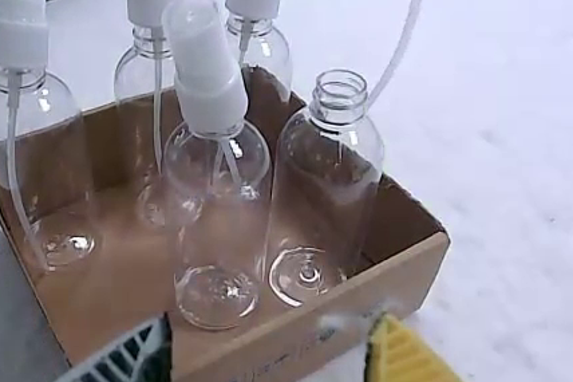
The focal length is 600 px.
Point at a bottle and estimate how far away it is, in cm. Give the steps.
Pixel: (216, 168)
Edges: (164, 162), (269, 162)
Span in pixels = 269 - 164 = 105 px
Physical span ≈ 4.1 cm
Depth = focal length · physical span / span in pixels = 600 · 4.1 / 105 = 23.4 cm
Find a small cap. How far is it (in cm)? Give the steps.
Pixel: (210, 87)
Edges: (177, 72), (232, 57)
Span in pixels = √((232 - 177)² + (72 - 57)²) = 57 px
Physical span ≈ 1.8 cm
Depth = focal length · physical span / span in pixels = 600 · 1.8 / 57 = 18.9 cm
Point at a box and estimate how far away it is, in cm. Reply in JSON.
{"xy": [228, 369], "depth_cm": 22.2}
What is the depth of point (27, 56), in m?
0.234
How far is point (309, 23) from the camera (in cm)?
48.3
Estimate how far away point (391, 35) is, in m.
0.471
